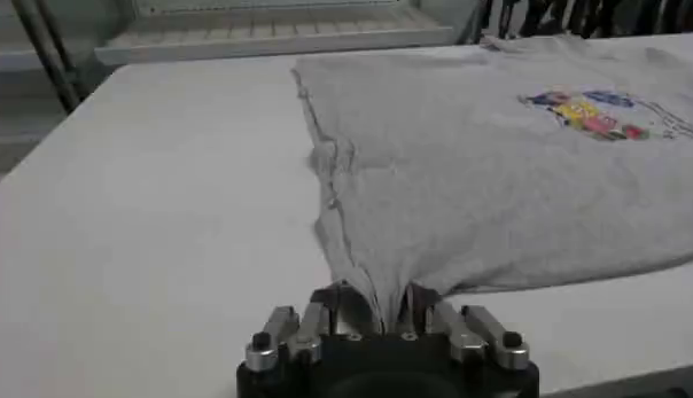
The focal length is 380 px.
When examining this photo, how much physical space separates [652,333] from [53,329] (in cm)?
33.3

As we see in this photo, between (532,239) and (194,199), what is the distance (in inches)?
9.98

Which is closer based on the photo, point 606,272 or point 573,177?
point 606,272

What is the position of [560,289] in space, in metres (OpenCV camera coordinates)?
(0.130, 0.055, 0.225)

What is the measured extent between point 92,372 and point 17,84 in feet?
4.763

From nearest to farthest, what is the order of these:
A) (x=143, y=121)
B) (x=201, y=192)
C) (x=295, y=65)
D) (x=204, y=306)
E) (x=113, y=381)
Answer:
1. (x=113, y=381)
2. (x=204, y=306)
3. (x=201, y=192)
4. (x=143, y=121)
5. (x=295, y=65)

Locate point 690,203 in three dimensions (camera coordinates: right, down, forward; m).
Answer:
(0.263, 0.004, 0.283)

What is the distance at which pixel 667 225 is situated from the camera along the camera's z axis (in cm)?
26.3

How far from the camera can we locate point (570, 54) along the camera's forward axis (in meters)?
0.553

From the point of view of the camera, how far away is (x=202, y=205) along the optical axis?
29.4 centimetres

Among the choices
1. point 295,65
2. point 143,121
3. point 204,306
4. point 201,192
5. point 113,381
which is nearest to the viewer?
point 113,381

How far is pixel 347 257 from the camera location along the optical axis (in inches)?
9.62

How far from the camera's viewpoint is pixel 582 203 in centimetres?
28.6

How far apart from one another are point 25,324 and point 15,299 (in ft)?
0.077

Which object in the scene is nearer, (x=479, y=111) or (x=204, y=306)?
(x=204, y=306)

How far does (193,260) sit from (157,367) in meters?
0.074

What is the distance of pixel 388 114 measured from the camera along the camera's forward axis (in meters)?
0.417

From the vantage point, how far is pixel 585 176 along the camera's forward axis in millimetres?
315

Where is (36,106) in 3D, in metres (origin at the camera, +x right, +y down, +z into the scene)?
(-1.027, -0.307, 1.267)

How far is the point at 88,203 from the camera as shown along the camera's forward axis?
30.0cm

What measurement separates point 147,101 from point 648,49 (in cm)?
69.0

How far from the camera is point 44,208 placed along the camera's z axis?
296 mm

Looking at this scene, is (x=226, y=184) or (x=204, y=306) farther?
(x=226, y=184)
